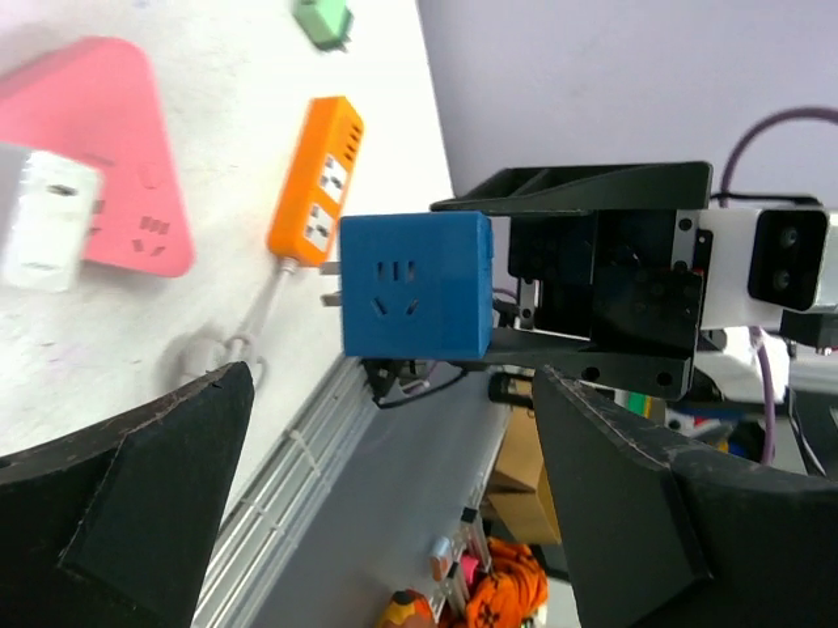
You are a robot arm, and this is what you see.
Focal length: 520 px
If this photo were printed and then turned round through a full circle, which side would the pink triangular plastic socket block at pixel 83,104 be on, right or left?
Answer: left
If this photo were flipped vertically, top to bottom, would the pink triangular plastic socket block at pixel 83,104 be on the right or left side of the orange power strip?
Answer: left
